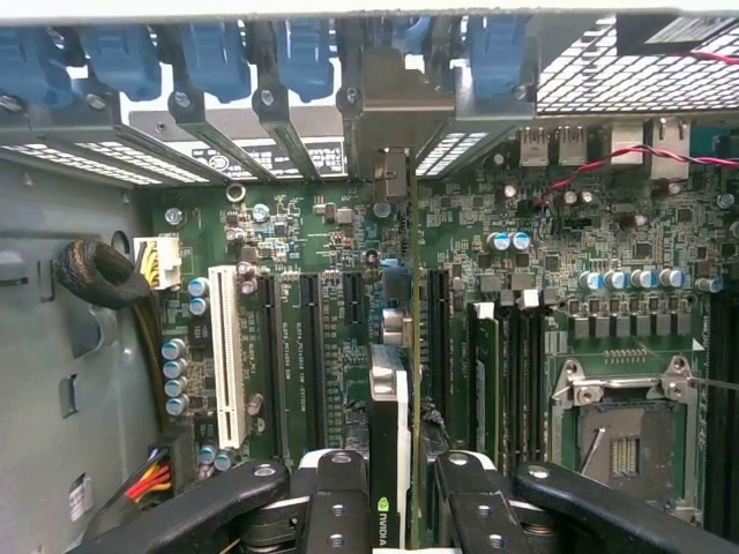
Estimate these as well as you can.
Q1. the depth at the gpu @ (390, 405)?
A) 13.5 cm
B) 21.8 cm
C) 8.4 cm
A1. A)

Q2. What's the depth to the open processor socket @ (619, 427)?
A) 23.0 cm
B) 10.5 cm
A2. A)

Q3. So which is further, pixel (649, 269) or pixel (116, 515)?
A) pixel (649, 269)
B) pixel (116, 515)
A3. A)

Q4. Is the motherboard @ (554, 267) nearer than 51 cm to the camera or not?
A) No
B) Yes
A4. B)

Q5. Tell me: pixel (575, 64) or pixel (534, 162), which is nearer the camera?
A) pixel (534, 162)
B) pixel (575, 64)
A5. B)

